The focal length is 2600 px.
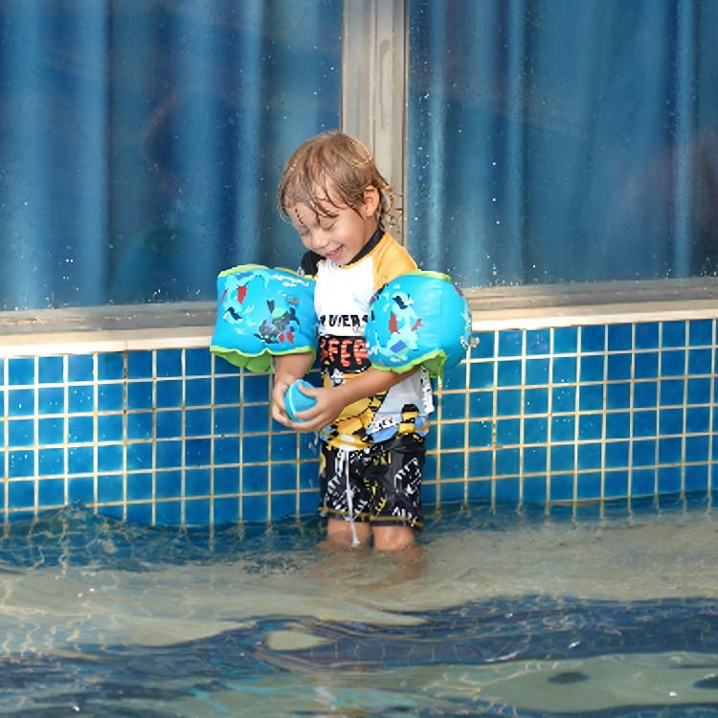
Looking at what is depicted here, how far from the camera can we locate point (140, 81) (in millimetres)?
8086

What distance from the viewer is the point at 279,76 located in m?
8.29

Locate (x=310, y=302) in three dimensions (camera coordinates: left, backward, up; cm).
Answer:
(14, -772, 17)

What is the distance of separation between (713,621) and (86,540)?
201cm

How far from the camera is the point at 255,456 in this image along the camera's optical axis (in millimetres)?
8349

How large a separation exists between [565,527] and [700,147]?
1.50 m

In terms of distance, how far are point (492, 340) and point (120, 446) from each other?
4.26 ft

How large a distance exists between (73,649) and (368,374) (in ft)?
3.97

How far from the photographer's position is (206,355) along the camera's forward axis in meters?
8.14

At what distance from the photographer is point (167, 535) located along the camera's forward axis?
819 cm

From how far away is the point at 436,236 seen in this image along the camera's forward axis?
8740mm

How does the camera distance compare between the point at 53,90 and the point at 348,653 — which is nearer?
the point at 348,653

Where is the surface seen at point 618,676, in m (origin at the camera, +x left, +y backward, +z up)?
(-0.65, -6.51, -0.80)

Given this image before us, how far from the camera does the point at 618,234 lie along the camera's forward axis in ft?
30.0

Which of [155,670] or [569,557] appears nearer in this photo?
[155,670]

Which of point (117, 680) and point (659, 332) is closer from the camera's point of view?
point (117, 680)

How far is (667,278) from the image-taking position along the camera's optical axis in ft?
30.4

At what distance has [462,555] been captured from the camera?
807 centimetres

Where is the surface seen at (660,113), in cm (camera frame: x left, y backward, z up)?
(-104, -900, 85)

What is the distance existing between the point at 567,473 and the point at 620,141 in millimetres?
1167

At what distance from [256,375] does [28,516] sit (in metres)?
0.85
